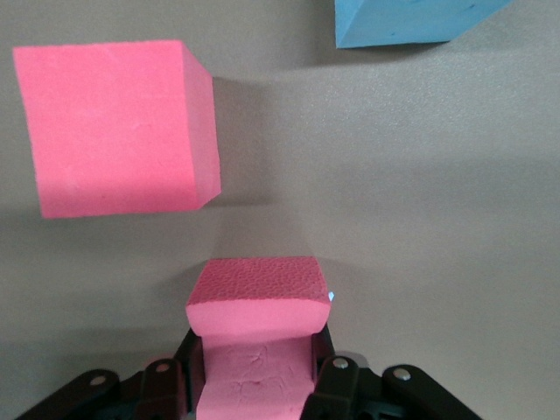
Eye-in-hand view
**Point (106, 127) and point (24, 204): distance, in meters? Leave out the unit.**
0.107

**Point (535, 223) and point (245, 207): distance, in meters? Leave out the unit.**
0.165

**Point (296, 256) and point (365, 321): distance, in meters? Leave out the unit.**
0.057

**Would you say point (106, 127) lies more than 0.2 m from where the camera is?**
No.

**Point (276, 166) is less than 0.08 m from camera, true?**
No.

